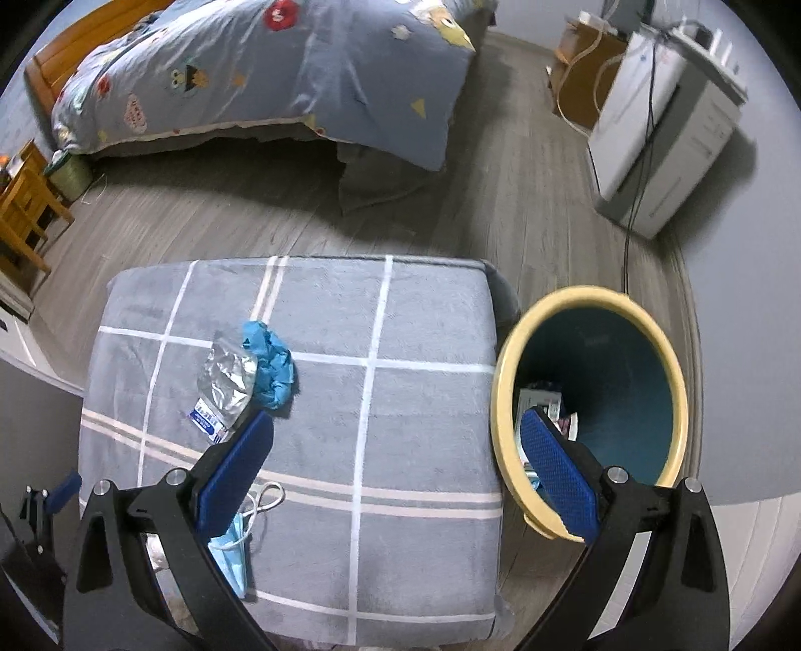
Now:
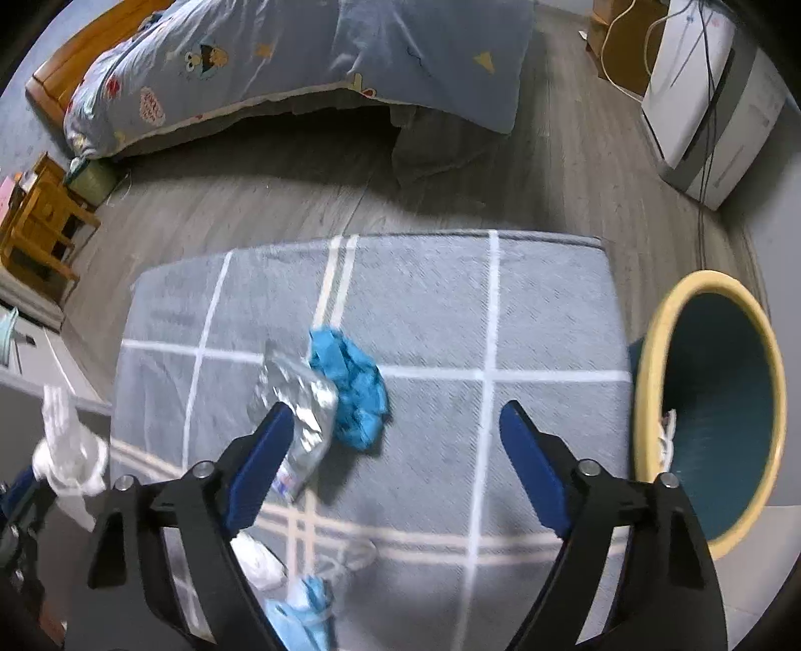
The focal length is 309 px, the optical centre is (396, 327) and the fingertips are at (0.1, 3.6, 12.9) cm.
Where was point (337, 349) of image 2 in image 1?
[261, 335]
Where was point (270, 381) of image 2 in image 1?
[215, 358]
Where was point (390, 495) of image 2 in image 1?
[295, 448]
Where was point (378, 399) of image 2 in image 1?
[289, 374]
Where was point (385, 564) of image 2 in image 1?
[290, 504]
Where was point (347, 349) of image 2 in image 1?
[269, 337]
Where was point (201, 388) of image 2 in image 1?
[163, 367]
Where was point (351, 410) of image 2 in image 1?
[269, 380]
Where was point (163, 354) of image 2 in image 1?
[135, 339]
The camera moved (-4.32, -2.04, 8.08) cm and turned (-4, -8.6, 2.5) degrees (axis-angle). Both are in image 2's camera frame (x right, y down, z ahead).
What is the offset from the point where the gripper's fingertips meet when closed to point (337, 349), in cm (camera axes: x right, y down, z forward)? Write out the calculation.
In image 1: (261, 335)
Lens distortion: small
Corrected for the turn = (261, 335) rotated by (4, 8.6, -2.5) degrees = (313, 318)
Parallax in y = 318 - 349 = -31 px
Pixels from centre = 318 - 327 = -9 px
Depth = (focal length * move down - pixels from centre * move ahead) / parallax = (309 * (-2.04) - (-9) * 8.08) / (-31) = (-630.36 - (-72.72)) / (-31) = -557.64 / (-31) = 18.0 cm
Right of the camera = (x - centre x) * depth / focal length = (337 - 396) * 18.0 / 309 = -3.4 cm
Down from the camera = (y - centre y) * depth / focal length = (349 - 327) * 18.0 / 309 = 1.3 cm
From the fingertips = (right, down, depth) - fingertips = (-3.4, 1.3, 18.0) - (0.1, 3.6, 12.9) = (-3.5, -2.3, 5.1) cm
Between the fingers? no
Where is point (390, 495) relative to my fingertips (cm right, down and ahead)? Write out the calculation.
In image 1: (295, 448)
Lens distortion: large, but it mostly cancels out here
Corrected for the turn = (295, 448) rotated by (4, 8.6, -2.5) degrees = (351, 423)
Parallax in y = 423 - 495 = -72 px
Pixels from centre = 423 - 327 = 96 px
Depth = (focal length * move down - pixels from centre * move ahead) / parallax = (309 * (-2.04) - 96 * 8.08) / (-72) = (-630.36 - 775.68) / (-72) = -1406.04 / (-72) = 19.5 cm
Right of the camera ~ -0.4 cm
Down from the camera ~ 11.8 cm
From the fingertips = (right, down, depth) - fingertips = (-0.4, 11.8, 19.5) - (0.1, 3.6, 12.9) = (-0.5, 8.2, 6.6) cm
Between the fingers? no
